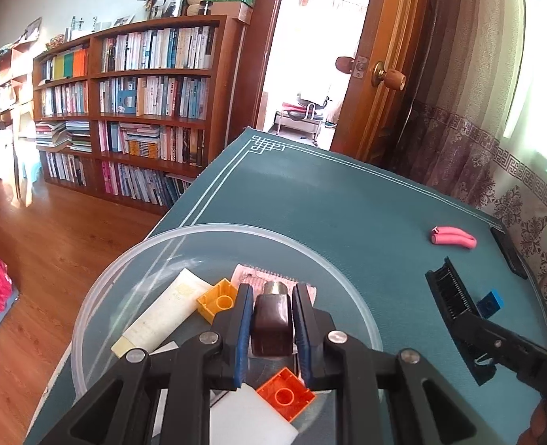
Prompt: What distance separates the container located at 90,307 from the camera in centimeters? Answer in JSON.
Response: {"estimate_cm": 13}

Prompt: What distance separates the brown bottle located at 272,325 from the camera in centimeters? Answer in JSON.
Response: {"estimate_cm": 10}

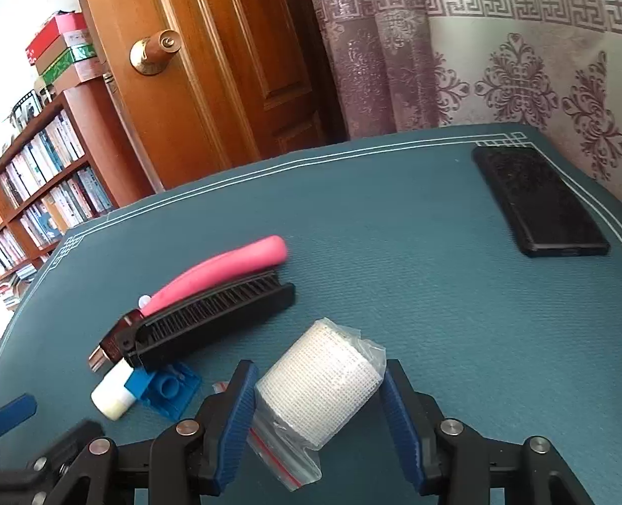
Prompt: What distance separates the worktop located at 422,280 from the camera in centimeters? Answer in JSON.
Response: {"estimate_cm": 18}

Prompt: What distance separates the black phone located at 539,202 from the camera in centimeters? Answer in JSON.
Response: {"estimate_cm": 19}

